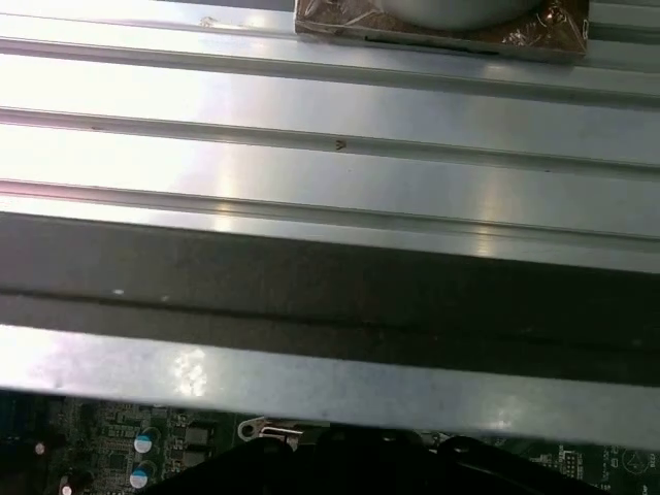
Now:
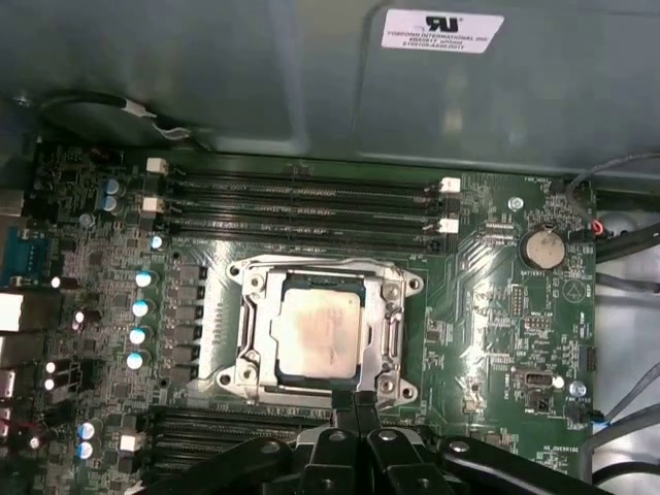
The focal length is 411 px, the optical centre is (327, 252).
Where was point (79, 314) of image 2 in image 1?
[66, 485]
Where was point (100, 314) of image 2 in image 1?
[92, 476]
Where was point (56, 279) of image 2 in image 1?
[40, 444]
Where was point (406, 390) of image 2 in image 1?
out of view
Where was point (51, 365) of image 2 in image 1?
out of view
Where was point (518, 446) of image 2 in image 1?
out of view
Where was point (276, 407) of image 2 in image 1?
out of view
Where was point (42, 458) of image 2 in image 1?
out of view
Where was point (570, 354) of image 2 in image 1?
out of view
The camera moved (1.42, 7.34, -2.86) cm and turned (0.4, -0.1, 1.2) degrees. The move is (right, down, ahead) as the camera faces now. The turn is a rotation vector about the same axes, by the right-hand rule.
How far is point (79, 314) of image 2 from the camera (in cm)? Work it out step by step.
Same point in image 1: (66, 485)
Lens distortion: small
Without the rotation = (66, 485) rotated by (-0.4, 0.1, -1.2) degrees = (71, 494)
Shift in y = 494 − 314 = 180 px
Pixels from centre = 494 − 252 = 242 px
Depth = (focal length × move down − pixels from centre × move ahead) ÷ shift = (411 × 7.34 − 242 × (-2.86)) ÷ 180 = (3016.74 − (-692.12)) ÷ 180 = 3708.86 ÷ 180 = 20.6 cm
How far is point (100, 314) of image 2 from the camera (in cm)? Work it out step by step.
Same point in image 1: (92, 476)
Lens distortion: small
Without the rotation = (92, 476) rotated by (-0.4, 0.1, -1.2) degrees = (97, 484)
Shift in y = 484 − 314 = 170 px
Pixels from centre = 484 − 252 = 232 px
Depth = (focal length × move down − pixels from centre × move ahead) ÷ shift = (411 × 7.34 − 232 × (-2.86)) ÷ 170 = (3016.74 − (-663.52)) ÷ 170 = 3680.26 ÷ 170 = 21.6 cm
